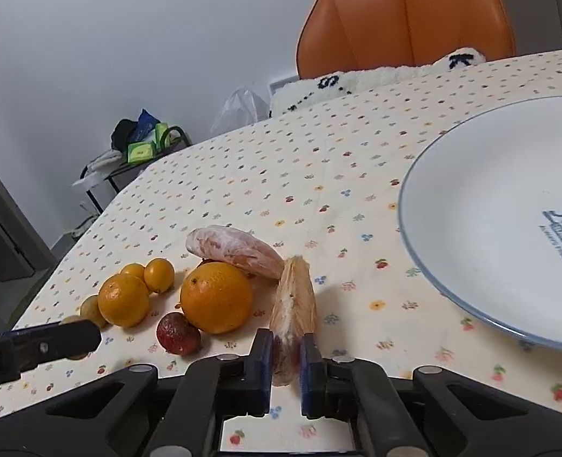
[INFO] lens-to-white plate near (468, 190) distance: 22 cm
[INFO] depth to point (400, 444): 6 cm
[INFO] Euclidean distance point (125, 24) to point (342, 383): 203 cm
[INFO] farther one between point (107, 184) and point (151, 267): Point (107, 184)
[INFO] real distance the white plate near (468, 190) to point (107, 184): 214 cm
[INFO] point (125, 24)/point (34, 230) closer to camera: Point (125, 24)
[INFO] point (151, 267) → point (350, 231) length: 15 cm
